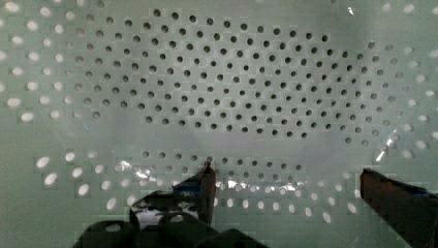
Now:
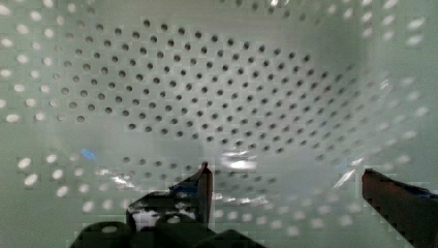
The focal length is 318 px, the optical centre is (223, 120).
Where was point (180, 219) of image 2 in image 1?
on the gripper
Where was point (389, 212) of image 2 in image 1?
on the gripper
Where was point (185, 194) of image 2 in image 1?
on the gripper
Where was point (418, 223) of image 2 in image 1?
on the gripper
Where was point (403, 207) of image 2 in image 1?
on the gripper
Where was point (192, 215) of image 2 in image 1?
on the gripper
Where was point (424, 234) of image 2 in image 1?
on the gripper
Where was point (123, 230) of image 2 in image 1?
on the gripper
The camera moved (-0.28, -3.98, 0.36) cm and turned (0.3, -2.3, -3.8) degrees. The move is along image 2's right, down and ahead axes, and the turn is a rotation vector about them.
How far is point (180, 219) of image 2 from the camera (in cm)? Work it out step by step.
Match in image 1: it moves with the camera, so can't triangulate
Depth by eye ≈ 10.2 cm
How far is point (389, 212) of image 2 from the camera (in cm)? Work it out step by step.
Match in image 1: it moves with the camera, so can't triangulate
Depth by eye ≈ 14.6 cm
